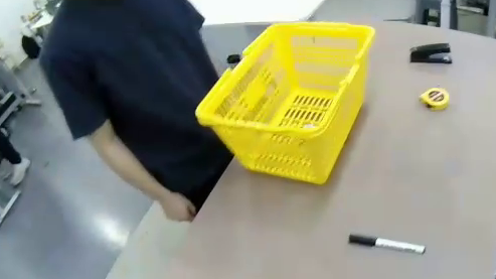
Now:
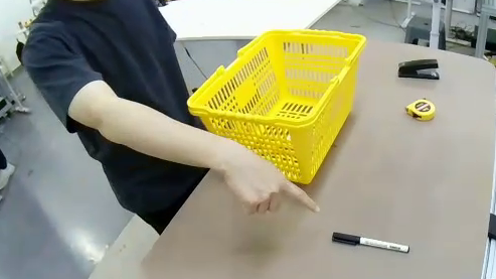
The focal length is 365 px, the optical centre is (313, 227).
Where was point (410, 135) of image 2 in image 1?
[424, 127]
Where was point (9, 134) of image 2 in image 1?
[21, 128]
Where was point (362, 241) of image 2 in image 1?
[378, 243]
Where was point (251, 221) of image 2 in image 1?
[268, 224]
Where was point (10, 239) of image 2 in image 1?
[31, 233]
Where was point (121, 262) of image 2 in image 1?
[143, 250]
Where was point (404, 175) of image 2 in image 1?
[419, 171]
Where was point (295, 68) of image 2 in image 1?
[304, 61]
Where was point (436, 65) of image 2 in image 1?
[448, 50]
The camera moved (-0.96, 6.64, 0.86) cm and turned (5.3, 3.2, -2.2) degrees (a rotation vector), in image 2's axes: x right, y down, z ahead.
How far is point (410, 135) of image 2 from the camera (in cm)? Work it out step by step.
In image 1: (424, 127)
Lens distortion: too large to triangulate
Depth by eye ≈ 80.2 cm
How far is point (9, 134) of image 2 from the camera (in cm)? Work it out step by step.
In image 1: (21, 128)
Lens distortion: too large to triangulate
Depth by eye ≈ 294.1 cm
